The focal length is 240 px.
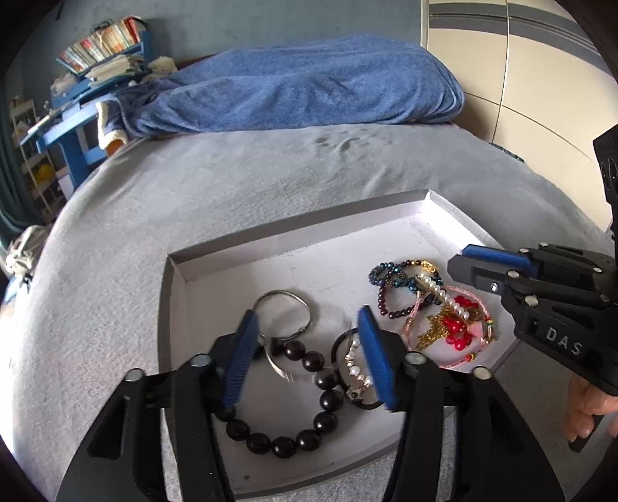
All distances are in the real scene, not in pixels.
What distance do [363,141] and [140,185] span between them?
0.501m

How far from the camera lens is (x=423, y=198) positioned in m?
0.258

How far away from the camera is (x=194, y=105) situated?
598 millimetres

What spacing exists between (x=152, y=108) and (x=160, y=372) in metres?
0.835

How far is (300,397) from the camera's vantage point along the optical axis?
133 mm

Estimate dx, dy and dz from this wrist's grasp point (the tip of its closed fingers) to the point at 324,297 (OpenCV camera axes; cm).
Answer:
(1.3, 0.0, 6.3)

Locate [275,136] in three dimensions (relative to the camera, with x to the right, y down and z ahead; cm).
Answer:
(-8.9, -32.2, 58.2)

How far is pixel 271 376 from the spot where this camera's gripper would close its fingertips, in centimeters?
5.4

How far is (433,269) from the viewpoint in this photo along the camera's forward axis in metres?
0.200

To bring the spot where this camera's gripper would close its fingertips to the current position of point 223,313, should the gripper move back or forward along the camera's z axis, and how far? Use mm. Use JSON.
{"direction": "forward", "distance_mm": 52}

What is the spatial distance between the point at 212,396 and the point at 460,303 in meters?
0.193

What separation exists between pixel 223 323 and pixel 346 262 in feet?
0.398

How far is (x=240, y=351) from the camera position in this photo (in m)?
0.089

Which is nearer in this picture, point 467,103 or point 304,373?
point 304,373

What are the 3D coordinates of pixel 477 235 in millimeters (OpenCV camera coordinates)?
(178, -21, 206)

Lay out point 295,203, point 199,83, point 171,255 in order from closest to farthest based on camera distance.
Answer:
1. point 171,255
2. point 295,203
3. point 199,83

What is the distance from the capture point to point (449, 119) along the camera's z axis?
0.731 metres

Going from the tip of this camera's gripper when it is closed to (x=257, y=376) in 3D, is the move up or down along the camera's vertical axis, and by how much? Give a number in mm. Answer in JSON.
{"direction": "down", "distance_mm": 47}

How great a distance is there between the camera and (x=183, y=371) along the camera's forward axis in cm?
6.7

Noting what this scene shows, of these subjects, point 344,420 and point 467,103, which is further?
point 467,103

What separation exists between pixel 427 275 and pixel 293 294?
12.2cm

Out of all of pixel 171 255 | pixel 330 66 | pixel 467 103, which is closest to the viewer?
pixel 171 255

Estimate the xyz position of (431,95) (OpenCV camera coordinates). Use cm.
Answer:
(43.8, -57.4, 62.5)

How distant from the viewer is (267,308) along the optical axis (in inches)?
7.31

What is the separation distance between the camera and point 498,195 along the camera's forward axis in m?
0.342

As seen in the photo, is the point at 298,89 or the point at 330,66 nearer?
the point at 298,89

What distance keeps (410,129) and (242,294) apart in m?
0.744
